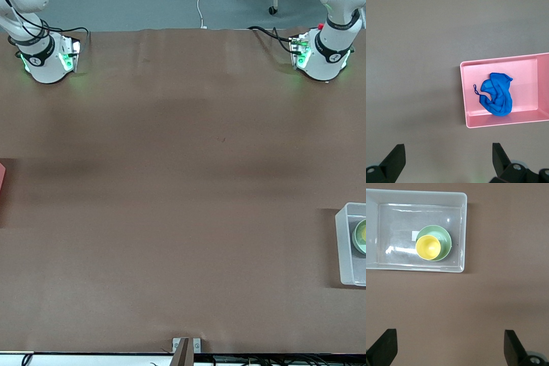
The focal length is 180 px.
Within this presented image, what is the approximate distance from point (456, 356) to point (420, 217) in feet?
1.70

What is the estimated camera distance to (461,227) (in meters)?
0.65

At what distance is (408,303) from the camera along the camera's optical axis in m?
0.66

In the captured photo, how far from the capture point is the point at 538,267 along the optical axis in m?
0.65

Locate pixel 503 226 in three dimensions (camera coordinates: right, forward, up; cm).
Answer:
(16.4, 64.3, 16.9)

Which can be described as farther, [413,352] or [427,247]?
[413,352]

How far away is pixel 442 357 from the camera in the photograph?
2.207 ft

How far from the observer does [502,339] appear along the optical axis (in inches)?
26.27

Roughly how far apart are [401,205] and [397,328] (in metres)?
0.44

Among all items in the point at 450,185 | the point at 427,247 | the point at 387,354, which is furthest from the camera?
the point at 450,185

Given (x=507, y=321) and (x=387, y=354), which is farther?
(x=507, y=321)

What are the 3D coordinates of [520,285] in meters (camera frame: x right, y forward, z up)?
(0.230, 0.655, -0.039)

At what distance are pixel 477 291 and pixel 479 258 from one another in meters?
0.12

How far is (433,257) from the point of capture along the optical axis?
594 mm

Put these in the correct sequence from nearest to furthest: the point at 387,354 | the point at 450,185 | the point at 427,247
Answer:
1. the point at 387,354
2. the point at 427,247
3. the point at 450,185

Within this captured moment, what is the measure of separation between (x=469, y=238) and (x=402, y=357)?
0.50 meters

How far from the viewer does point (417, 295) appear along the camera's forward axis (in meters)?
0.66

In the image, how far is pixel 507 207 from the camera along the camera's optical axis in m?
0.64

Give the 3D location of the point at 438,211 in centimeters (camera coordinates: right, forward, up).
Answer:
(-6.8, 64.3, 22.3)

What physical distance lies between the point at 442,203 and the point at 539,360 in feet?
2.01

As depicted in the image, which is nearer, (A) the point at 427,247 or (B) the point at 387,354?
(B) the point at 387,354

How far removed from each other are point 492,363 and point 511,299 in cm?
24.7

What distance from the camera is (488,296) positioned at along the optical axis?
2.158 ft
